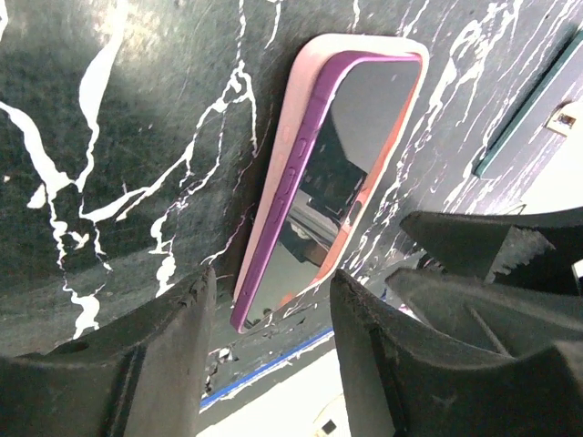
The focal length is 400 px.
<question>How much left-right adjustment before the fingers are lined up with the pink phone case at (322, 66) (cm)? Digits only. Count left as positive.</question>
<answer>-1.7</answer>
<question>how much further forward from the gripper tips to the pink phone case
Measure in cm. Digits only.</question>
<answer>4.1</answer>
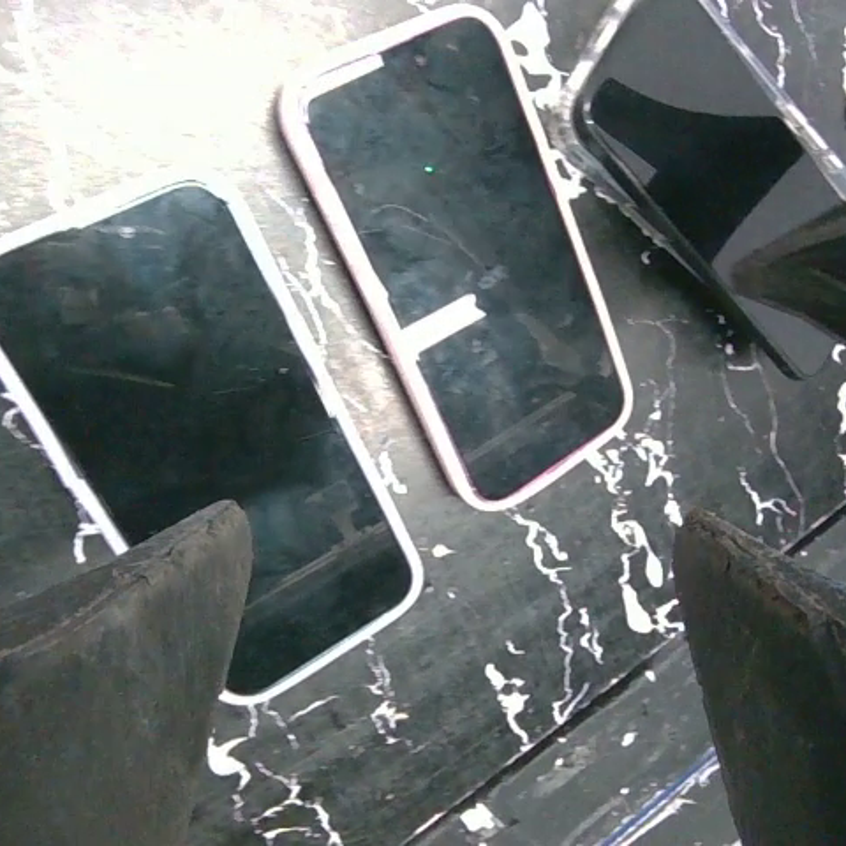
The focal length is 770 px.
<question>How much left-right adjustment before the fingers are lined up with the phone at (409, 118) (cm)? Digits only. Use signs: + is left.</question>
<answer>1.6</answer>
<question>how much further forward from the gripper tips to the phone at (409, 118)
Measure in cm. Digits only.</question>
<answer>13.3</answer>
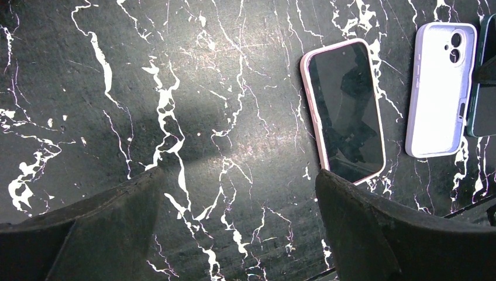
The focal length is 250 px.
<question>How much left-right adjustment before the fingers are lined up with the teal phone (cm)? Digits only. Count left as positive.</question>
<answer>-30.9</answer>
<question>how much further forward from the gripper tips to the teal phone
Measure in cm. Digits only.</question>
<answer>14.3</answer>
